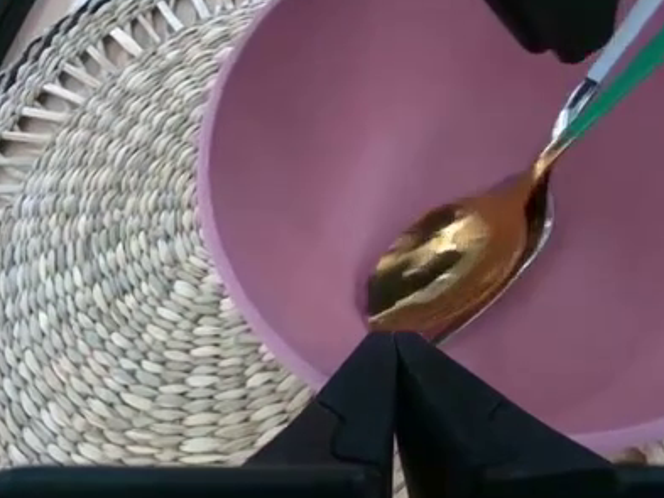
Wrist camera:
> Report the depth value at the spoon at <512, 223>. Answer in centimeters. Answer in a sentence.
Looking through the camera, the spoon at <512, 223> is about 15.7 centimeters away.
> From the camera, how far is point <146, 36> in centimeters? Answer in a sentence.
The camera is separated from point <146, 36> by 29.6 centimeters.
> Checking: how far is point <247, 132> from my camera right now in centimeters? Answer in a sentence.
Along the camera's viewing axis, point <247, 132> is 15.8 centimeters out.
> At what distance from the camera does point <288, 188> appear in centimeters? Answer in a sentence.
Point <288, 188> sits 17.0 centimeters from the camera.
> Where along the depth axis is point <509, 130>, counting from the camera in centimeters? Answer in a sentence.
Relative to the camera, point <509, 130> sits at a depth of 18.3 centimeters.
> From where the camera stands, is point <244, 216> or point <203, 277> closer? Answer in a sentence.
Between point <244, 216> and point <203, 277>, the lens is nearest to point <244, 216>.
